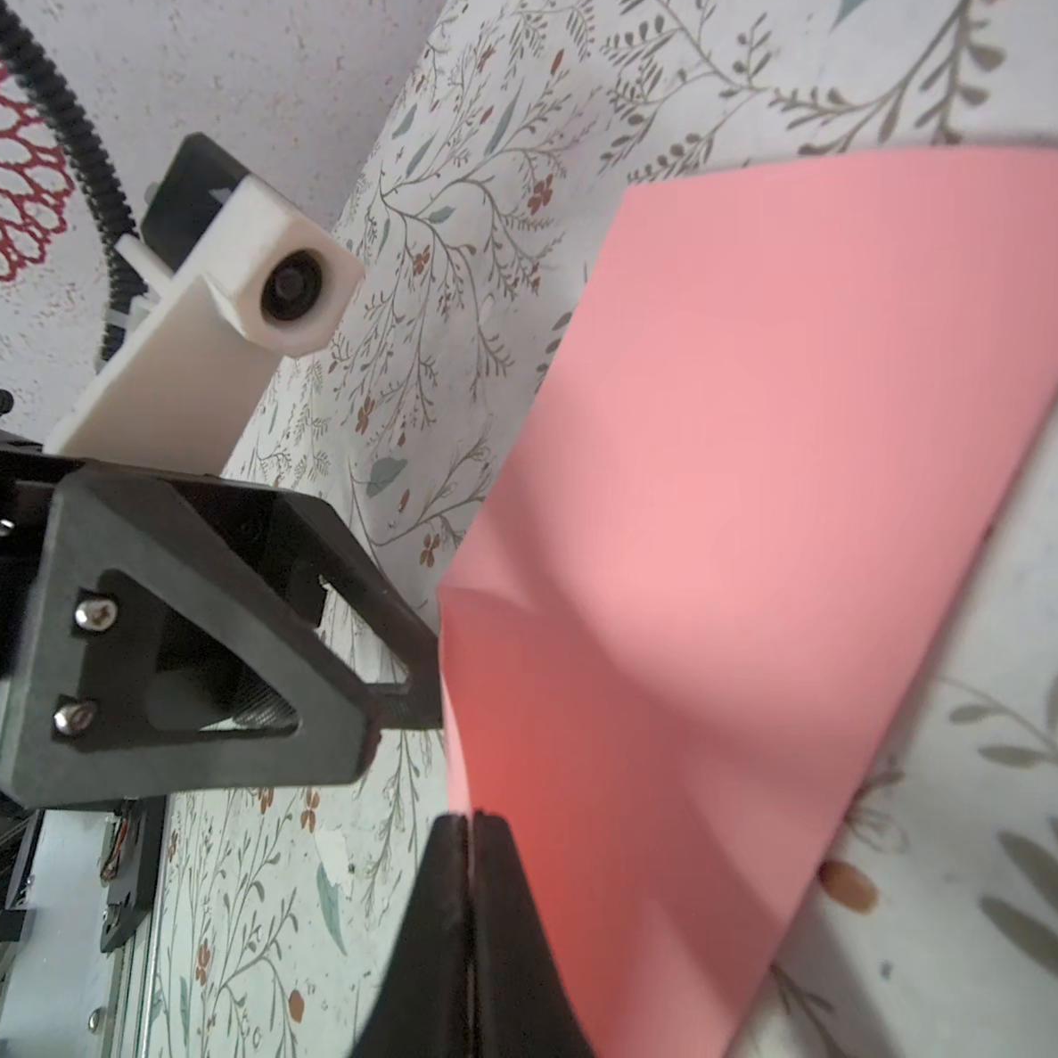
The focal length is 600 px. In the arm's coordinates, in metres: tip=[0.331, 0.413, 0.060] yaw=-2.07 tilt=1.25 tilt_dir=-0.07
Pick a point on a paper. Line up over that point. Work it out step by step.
Paper: at (733, 506)
Going straight down, the gripper lands at: (616, 861)
Gap right in the picture ≈ 0.041 m
Gap up in the picture ≈ 0.054 m
Picture right, in the arm's axes = (cos(yaw), sin(yaw)) = (cos(-2.07), sin(-2.07)) = (-0.479, -0.878)
Picture up, in the arm's axes = (-sin(yaw), cos(yaw)) = (0.878, -0.479)
Move = gap right * picture right + gap up * picture up = 0.041 * (-0.479, -0.878) + 0.054 * (0.878, -0.479) = (0.028, -0.062) m
Target = tip + move = (0.331, 0.413) + (0.028, -0.062) = (0.359, 0.351) m
Distance to move = sqrt(0.028^2 + (-0.062)^2) = 0.068 m
Lined up before moving (within 0.02 m)? 0.068 >= 0.02, so no
